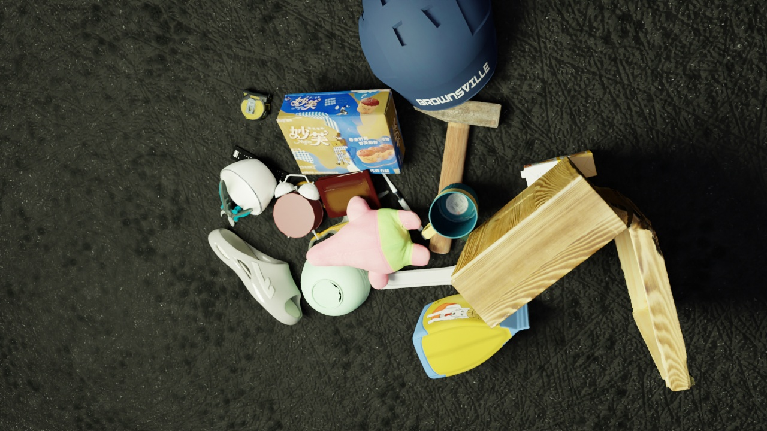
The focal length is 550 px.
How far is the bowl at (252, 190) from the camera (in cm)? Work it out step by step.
Edge pixels: (224, 167), (266, 208)
Physical size: about 11.9 cm
Apparent size = sqrt((266 - 224)^2 + (208 - 167)^2) = 59 px
Distance = focal length * physical size / apparent size = 550 * 11.9 / 59 = 110.9 cm
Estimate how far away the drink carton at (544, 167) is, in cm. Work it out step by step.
Edge pixels: (521, 177), (594, 161)
Physical size: about 13.4 cm
Apparent size = sqrt((594 - 521)^2 + (177 - 161)^2) = 75 px
Distance = focal length * physical size / apparent size = 550 * 13.4 / 75 = 98.3 cm
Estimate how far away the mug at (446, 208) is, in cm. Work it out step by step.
Edge pixels: (428, 212), (478, 212)
Physical size: about 8.9 cm
Apparent size = 478 - 428 = 50 px
Distance = focal length * physical size / apparent size = 550 * 8.9 / 50 = 97.9 cm
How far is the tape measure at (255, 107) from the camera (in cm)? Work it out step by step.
Edge pixels: (240, 105), (270, 105)
Physical size: about 6.1 cm
Apparent size = 270 - 240 = 30 px
Distance = focal length * physical size / apparent size = 550 * 6.1 / 30 = 111.8 cm
